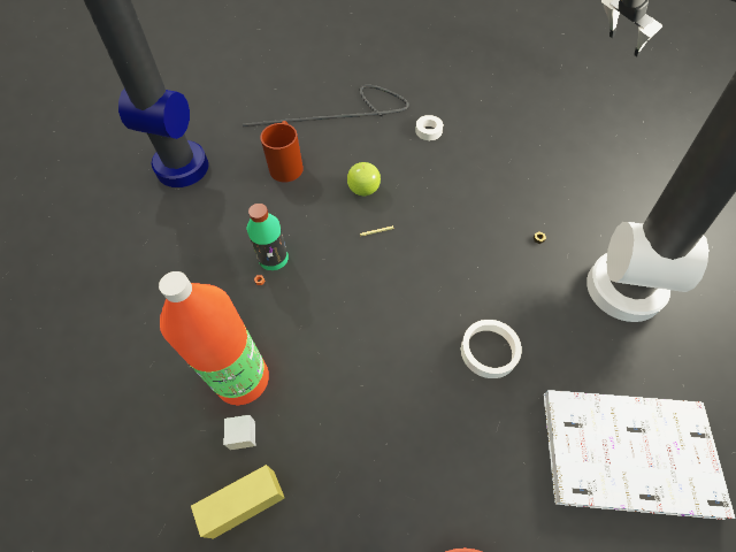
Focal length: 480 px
Prompt: How far is the bottle at x=267, y=238 from where the picture was taken? Give it in cm.
Response: It's about 80.3 centimeters away.

Prompt: How far away does the cube at x=239, y=432 sit from the point where this was shot? Give it in cm.
Response: About 69.9 centimeters from the camera.

Prompt: What distance is there between pixel x=589, y=261 and the bottle at x=267, y=238? Give it in cm.
Response: Best guess: 58.9 centimeters.

Prompt: Camera-to-block at x=237, y=503 range? Give it in cm.
Response: Roughly 63.3 centimeters.

